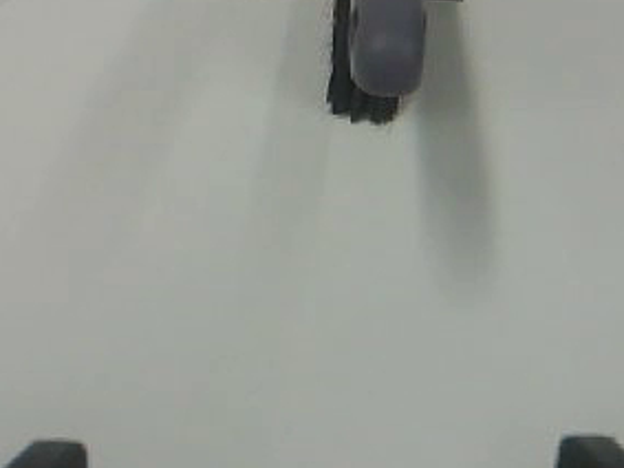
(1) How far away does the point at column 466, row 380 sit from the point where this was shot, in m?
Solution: Maybe 0.443 m.
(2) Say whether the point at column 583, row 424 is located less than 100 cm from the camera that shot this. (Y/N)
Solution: Y
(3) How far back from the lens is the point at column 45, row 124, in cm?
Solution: Looks like 55.1 cm.
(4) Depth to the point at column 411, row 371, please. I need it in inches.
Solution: It's 17.5 in away.
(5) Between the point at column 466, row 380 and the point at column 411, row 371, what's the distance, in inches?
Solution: Best guess: 0.9 in.
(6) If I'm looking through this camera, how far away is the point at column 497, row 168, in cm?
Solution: 53.3 cm from the camera.
